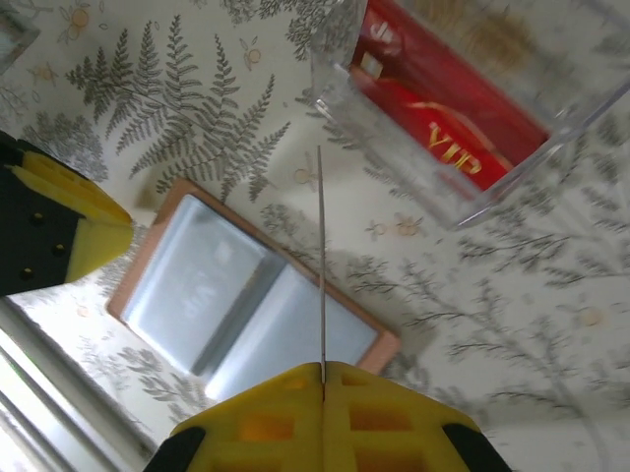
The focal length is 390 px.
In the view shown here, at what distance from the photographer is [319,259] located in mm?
216

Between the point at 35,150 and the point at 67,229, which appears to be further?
the point at 35,150

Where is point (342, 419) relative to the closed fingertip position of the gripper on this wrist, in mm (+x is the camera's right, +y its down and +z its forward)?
(3, -4, -28)

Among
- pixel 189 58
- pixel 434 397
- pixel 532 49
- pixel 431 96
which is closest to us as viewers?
pixel 431 96

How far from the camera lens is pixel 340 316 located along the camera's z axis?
207mm

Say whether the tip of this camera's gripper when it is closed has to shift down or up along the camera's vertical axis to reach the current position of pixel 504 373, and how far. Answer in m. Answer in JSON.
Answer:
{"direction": "down", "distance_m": 0.035}

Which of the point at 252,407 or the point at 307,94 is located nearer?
the point at 252,407

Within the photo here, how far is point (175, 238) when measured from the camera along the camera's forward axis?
228 mm

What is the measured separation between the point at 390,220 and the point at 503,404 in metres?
0.112

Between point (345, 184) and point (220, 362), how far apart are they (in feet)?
0.412

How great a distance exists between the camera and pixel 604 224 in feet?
0.587

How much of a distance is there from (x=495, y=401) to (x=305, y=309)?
0.110m

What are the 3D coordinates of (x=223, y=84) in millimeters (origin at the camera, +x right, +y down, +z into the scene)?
(-55, -88, 222)

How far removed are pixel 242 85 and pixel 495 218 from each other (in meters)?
0.156

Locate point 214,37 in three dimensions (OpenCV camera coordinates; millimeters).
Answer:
(-60, -115, 222)

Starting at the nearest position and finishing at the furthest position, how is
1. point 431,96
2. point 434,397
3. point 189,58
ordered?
1. point 431,96
2. point 434,397
3. point 189,58

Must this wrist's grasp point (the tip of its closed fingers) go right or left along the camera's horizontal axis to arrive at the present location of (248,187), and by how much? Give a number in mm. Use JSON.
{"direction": "left", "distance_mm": 41}

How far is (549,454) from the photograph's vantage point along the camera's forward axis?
0.193 m

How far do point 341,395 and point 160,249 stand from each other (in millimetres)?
190

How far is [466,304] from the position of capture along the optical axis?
198 mm

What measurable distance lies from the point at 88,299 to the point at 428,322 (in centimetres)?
22.4

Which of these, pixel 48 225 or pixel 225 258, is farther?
pixel 225 258

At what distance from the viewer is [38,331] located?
0.278m

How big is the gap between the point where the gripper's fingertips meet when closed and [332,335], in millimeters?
116

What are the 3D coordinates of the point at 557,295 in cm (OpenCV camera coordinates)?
(11.7, 2.9, 18.7)

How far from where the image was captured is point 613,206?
17.7 cm

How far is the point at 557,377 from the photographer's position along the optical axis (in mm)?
189
